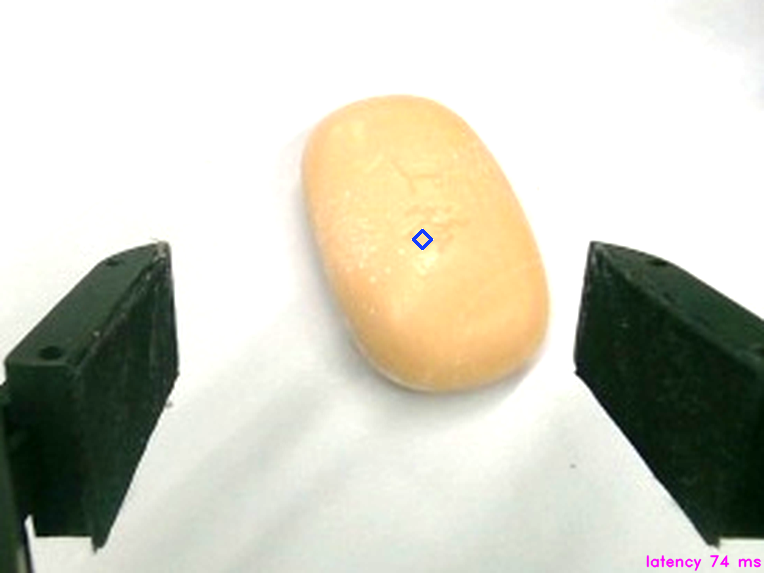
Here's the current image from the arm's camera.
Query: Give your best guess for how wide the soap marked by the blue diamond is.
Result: For the soap marked by the blue diamond, the width is 56 mm.
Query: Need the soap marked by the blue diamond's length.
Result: Lengthwise, the soap marked by the blue diamond comes in at around 89 mm.
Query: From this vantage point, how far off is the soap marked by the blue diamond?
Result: From the look of it, the soap marked by the blue diamond is 154 mm from the camera.
